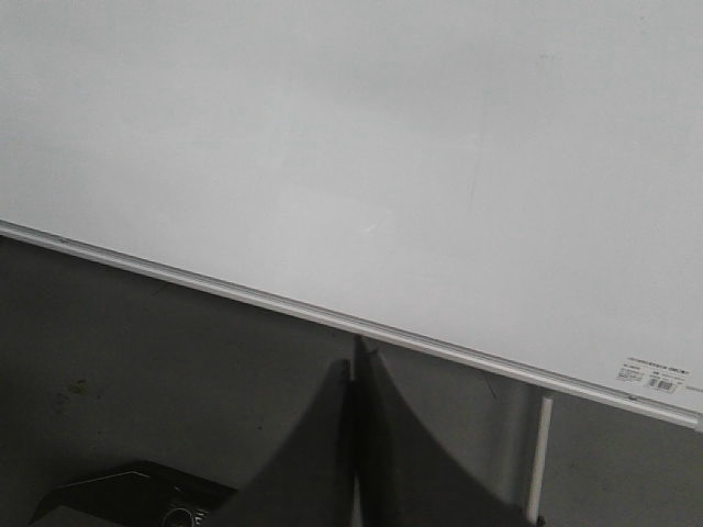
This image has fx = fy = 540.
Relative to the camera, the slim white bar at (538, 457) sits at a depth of 97.7 centimeters.
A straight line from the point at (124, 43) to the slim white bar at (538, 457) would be 93.0 centimeters long.
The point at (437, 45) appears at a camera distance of 34.4 centimeters.
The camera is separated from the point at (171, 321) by 119.9 centimeters.
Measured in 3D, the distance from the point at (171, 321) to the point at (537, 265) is 96.3 centimeters.
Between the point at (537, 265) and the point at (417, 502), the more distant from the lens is the point at (537, 265).
